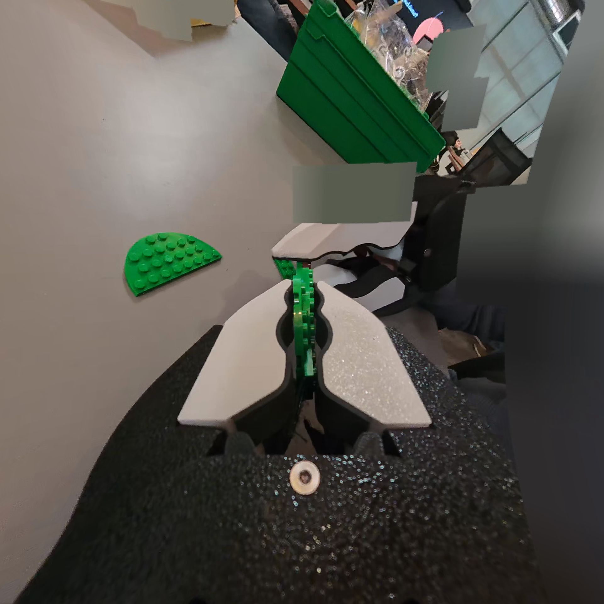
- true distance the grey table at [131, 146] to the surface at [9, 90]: 2.4 in.
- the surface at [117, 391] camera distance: 4.5 in.
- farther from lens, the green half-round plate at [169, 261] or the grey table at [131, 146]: The grey table.
